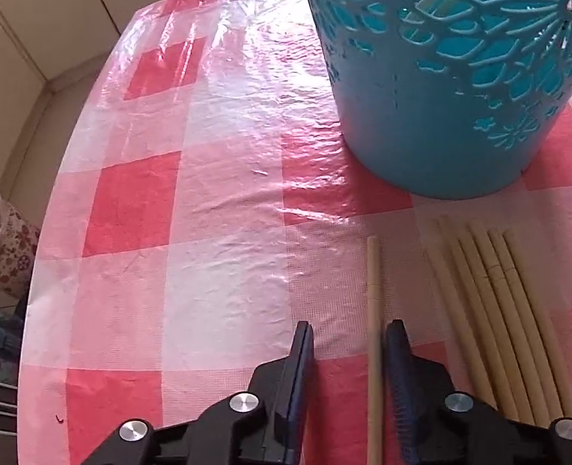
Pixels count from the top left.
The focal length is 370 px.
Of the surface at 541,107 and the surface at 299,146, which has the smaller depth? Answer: The surface at 541,107
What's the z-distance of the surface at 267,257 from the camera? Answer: 15.0 centimetres
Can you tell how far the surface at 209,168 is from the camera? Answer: 18.0 centimetres
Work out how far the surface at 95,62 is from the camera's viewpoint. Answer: 109.2 centimetres
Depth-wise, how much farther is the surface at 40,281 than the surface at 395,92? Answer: 6.6 centimetres
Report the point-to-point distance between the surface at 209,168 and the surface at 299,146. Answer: 4.6 centimetres
